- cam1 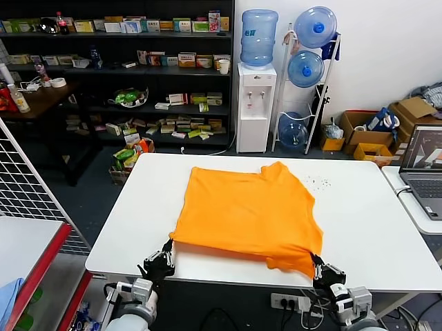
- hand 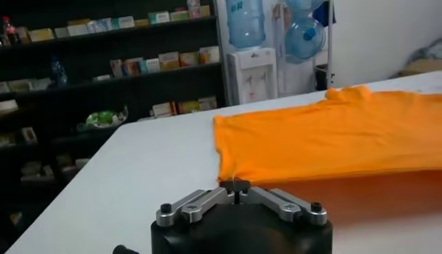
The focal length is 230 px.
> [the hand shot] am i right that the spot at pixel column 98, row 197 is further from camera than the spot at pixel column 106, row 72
No
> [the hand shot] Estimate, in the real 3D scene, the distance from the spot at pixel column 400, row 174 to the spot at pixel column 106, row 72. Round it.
6 feet
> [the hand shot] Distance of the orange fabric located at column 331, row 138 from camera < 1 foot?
No
